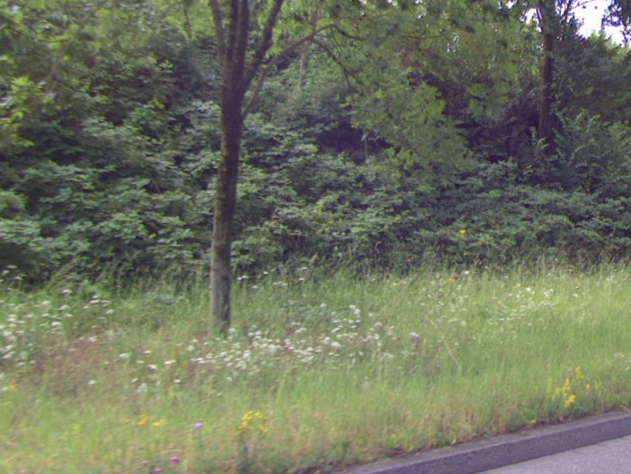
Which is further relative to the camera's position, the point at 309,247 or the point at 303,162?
the point at 303,162

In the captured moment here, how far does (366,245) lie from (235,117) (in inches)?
158

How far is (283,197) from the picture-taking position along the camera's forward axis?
12.8 meters

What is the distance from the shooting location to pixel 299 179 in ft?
46.5

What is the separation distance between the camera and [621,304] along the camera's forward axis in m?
11.7

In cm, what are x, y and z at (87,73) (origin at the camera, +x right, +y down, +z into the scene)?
(-394, -276, 1481)

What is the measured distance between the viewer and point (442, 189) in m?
16.0

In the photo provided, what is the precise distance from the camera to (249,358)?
26.7ft

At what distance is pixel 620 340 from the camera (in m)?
8.80

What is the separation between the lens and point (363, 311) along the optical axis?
9.99 meters

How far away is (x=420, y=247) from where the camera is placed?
14583 mm

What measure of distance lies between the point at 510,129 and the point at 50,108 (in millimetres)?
10325

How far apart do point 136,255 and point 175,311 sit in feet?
7.12

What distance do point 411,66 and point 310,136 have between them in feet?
19.7

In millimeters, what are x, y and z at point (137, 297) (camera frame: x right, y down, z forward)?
(-2155, 723, 10307)

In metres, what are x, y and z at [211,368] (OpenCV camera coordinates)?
(-0.88, 1.10, 7.14)

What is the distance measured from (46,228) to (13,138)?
2.49 meters

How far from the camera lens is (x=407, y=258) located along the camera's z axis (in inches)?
554

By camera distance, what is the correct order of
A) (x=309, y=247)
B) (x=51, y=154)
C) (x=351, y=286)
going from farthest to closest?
(x=309, y=247)
(x=51, y=154)
(x=351, y=286)

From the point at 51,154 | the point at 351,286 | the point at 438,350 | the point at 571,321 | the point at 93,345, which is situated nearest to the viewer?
the point at 93,345

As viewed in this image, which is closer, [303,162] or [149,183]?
[149,183]

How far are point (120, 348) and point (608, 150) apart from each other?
14.3 m

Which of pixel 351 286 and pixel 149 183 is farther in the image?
pixel 149 183
